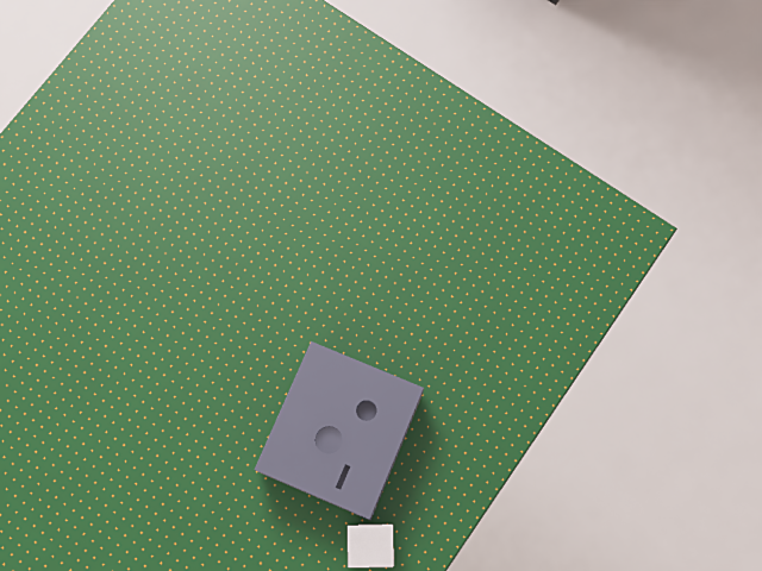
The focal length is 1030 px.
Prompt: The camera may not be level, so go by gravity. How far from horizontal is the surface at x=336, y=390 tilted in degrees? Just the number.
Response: 0

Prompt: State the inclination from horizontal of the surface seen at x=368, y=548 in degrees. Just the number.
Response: 0

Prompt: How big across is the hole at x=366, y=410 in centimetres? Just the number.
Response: 2

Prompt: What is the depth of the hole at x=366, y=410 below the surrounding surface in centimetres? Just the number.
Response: 1

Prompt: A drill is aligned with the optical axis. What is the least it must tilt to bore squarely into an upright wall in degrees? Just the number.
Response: 76

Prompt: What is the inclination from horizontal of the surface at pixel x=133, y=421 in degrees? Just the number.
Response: 0

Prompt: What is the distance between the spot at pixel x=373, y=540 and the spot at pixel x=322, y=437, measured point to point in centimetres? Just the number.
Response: 11

